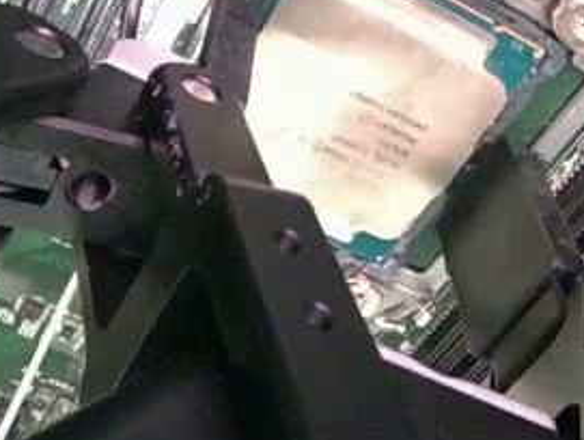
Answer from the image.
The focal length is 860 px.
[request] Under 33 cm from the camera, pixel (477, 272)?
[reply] yes
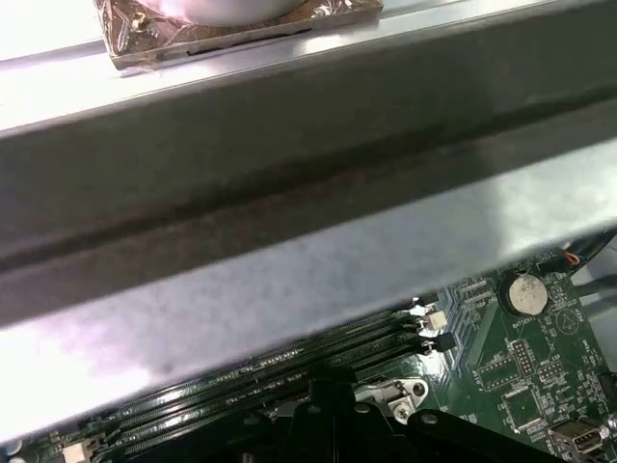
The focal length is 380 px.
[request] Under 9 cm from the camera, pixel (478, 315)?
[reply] no
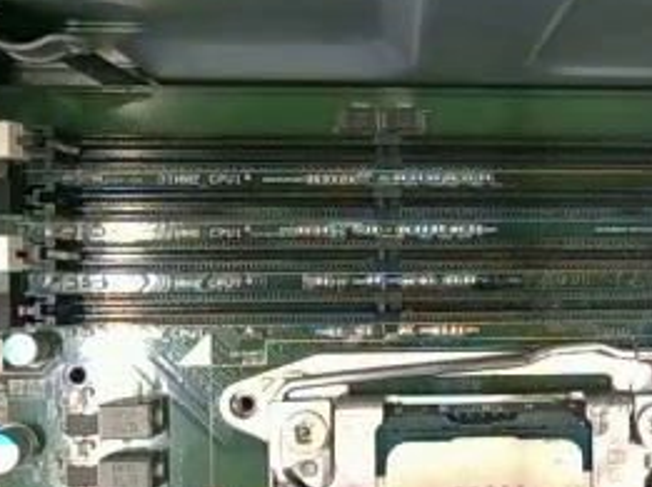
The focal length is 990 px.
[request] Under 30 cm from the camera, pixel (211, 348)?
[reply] yes
